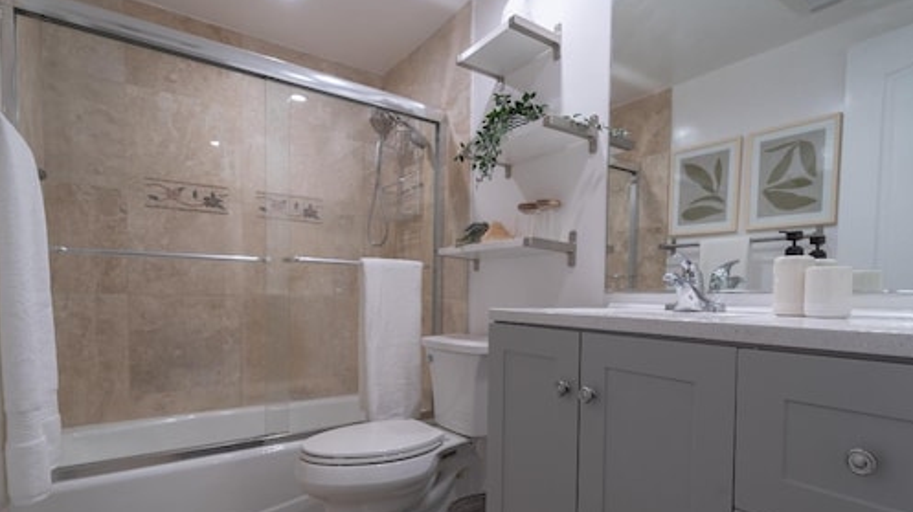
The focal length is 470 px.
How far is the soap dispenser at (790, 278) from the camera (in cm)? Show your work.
Opposite edges: (799, 230), (783, 316)
True span ≈ 18.7 cm
Apparent span = √((799 − 783)² + (316 − 230)²) = 87 px
Distance = focal length × true span ÷ apparent span = 470 × 18.7 ÷ 87 = 101.0 cm
